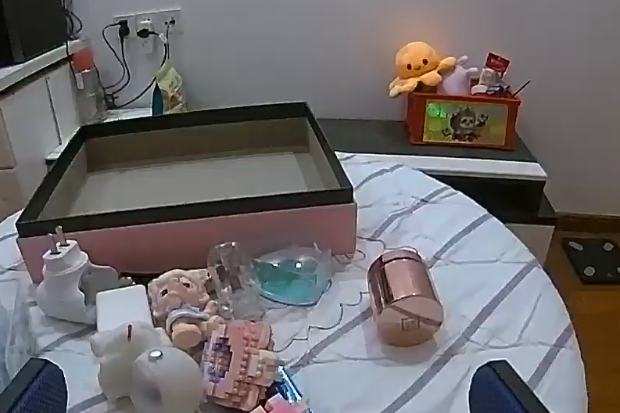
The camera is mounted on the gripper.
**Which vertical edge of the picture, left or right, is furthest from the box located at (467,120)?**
Left

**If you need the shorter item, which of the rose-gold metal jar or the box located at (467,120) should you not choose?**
The box

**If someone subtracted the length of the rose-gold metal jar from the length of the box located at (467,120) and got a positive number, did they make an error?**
No

